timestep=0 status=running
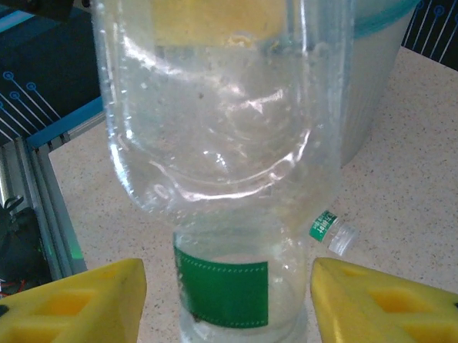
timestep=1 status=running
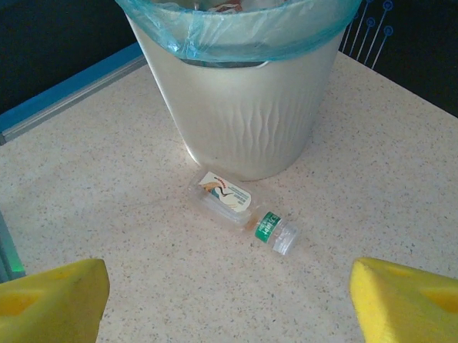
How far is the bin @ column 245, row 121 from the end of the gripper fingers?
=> 26.7 cm
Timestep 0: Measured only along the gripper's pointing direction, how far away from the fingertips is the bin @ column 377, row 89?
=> 28.0 cm
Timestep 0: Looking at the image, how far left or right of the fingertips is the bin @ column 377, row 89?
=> Right: 17.5 cm
